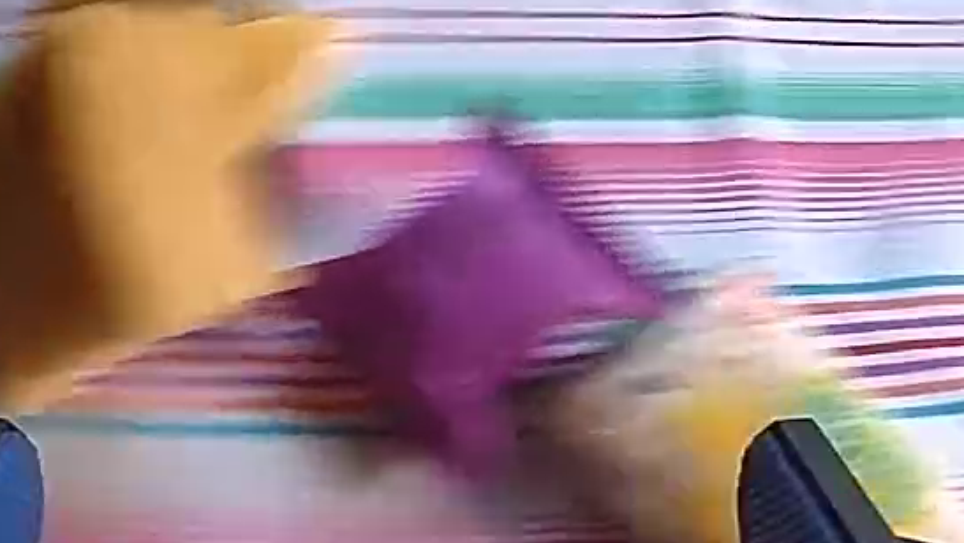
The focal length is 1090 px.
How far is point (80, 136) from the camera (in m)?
0.175
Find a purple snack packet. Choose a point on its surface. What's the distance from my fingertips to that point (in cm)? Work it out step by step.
Where the fingertips would meet: pixel (397, 429), depth ≈ 12.9 cm
Purple snack packet: pixel (464, 288), depth ≈ 19.6 cm
Forward = object depth - fingertip depth = 19.6 - 12.9 = 6.7 cm
Right of the fingertips ≈ 1.3 cm
Down from the fingertips ≈ -0.8 cm
Straight-line distance = √(forward² + right² + down²) = √(6.7² + 1.3² + (-0.8)²) = 6.9 cm
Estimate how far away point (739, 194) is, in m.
0.242
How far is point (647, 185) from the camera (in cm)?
24.3
